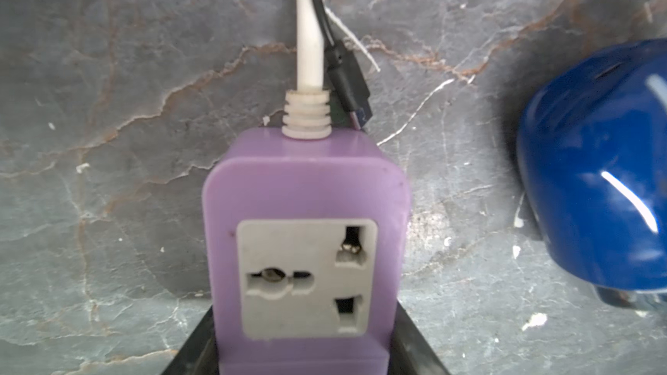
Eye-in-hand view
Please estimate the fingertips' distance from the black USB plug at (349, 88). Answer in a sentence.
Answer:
The black USB plug at (349, 88) lies roughly 2.9 in from the fingertips.
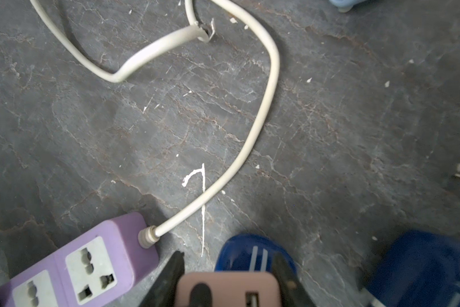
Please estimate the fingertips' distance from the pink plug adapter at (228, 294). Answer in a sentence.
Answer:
The pink plug adapter at (228, 294) lies roughly 0.9 in from the fingertips.
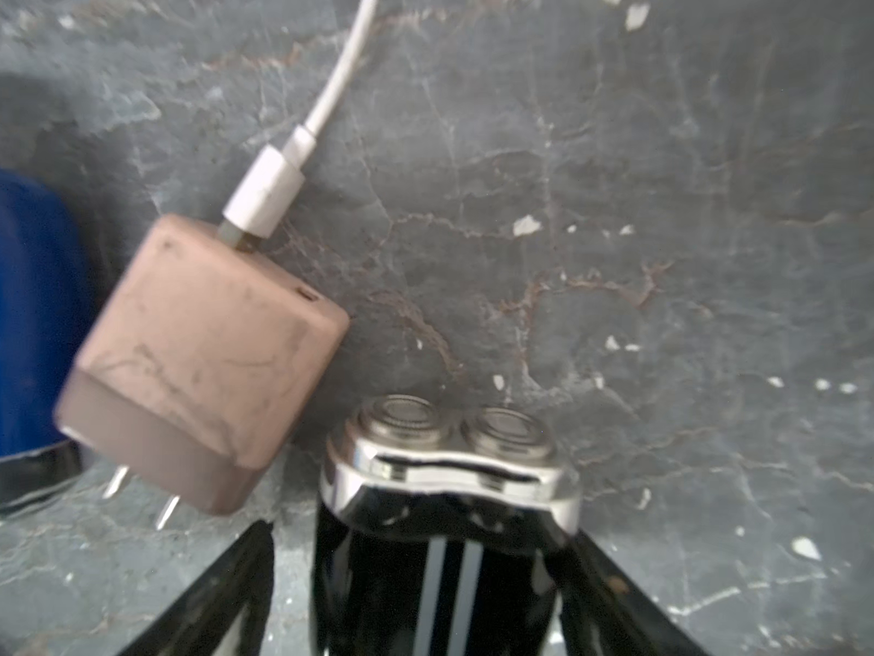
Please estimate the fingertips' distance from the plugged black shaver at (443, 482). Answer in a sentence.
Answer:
The plugged black shaver at (443, 482) lies roughly 1.4 in from the fingertips.
